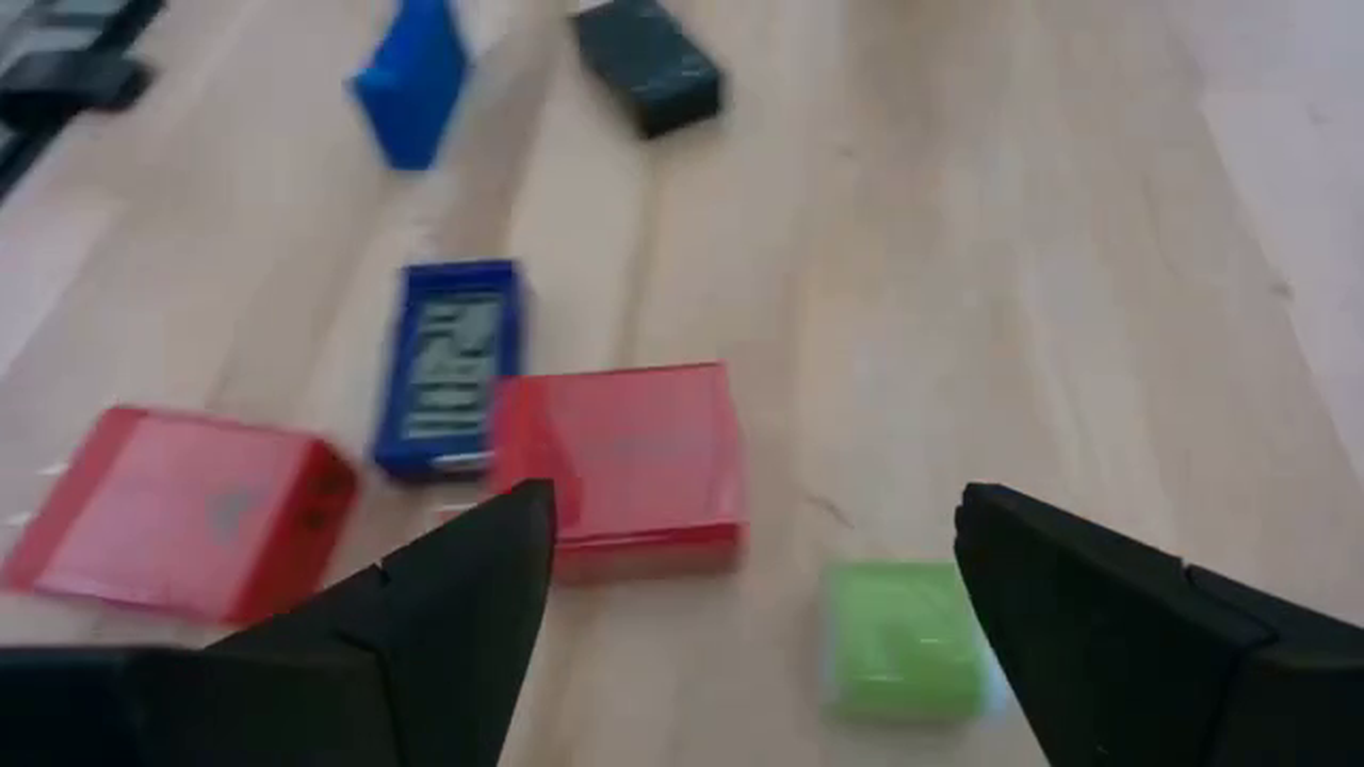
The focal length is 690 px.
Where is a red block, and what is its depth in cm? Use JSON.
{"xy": [186, 523], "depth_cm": 14.8}
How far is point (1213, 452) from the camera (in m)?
0.174
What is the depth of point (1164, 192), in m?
0.218
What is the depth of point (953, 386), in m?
0.187
